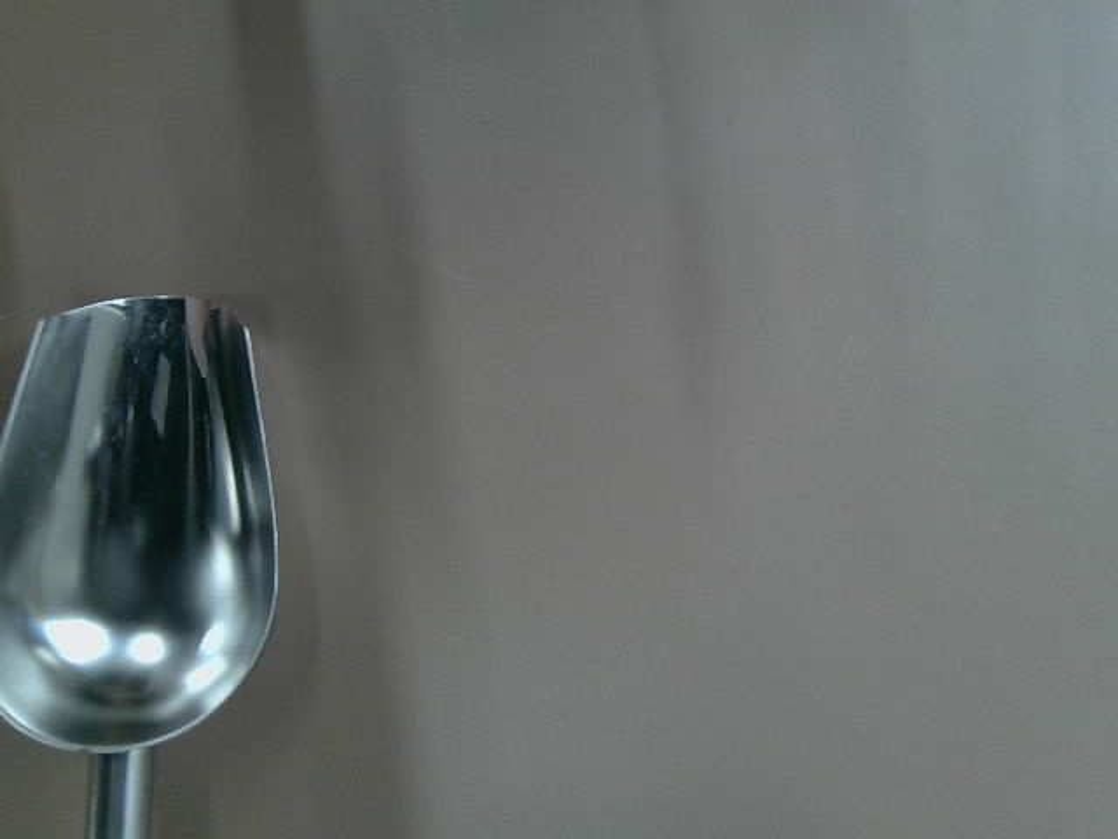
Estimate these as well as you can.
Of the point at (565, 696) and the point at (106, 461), the point at (565, 696) is lower.
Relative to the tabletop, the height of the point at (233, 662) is 0.027 m.
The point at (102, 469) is 0.028 m above the tabletop.
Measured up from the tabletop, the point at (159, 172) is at 0.000 m.
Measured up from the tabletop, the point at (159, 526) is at 0.030 m.
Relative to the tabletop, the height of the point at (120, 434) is 0.026 m.
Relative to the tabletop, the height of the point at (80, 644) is 0.036 m.
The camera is 0.293 m above the tabletop.
